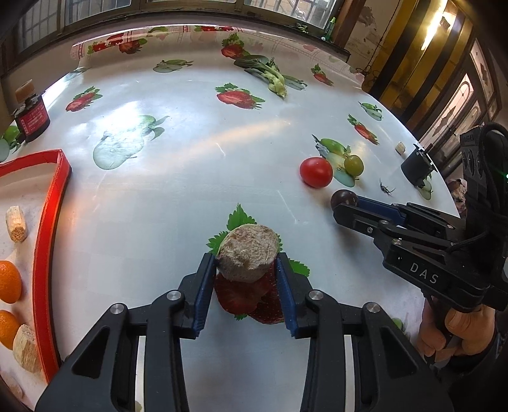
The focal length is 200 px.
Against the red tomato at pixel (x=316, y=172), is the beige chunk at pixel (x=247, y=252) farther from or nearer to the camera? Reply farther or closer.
Closer.
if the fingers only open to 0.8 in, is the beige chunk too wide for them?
Yes.
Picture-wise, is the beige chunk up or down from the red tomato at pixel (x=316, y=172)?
Down.
